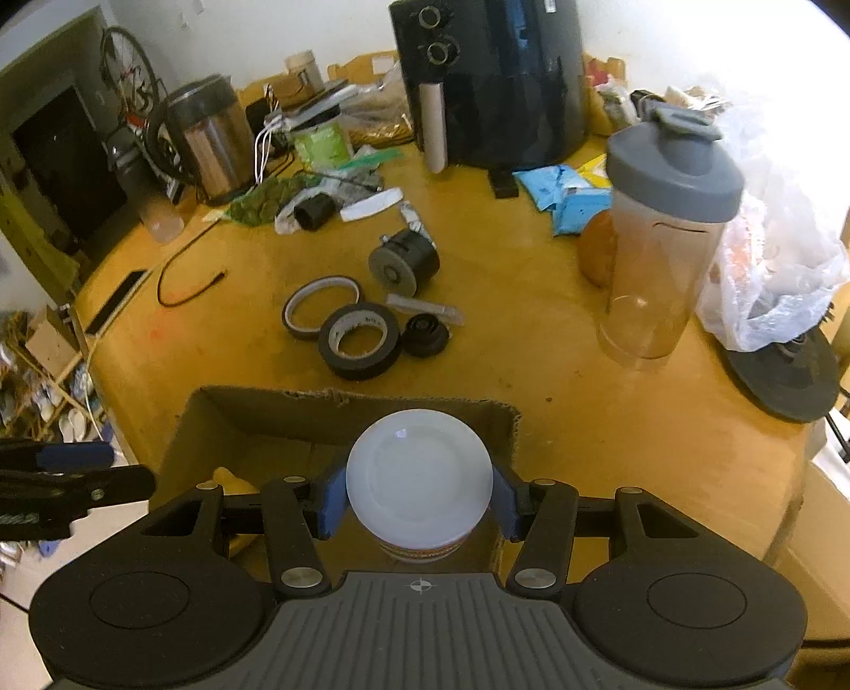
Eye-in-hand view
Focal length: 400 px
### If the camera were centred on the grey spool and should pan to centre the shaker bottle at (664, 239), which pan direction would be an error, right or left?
Left.

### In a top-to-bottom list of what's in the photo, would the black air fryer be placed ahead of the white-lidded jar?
Yes.

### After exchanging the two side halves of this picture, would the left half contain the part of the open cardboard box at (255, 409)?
No.

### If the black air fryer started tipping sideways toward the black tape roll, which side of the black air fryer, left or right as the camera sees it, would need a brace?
Left.

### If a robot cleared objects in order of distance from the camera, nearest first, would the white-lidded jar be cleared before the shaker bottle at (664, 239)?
Yes.

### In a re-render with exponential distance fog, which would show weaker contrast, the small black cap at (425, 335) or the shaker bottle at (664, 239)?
The small black cap.

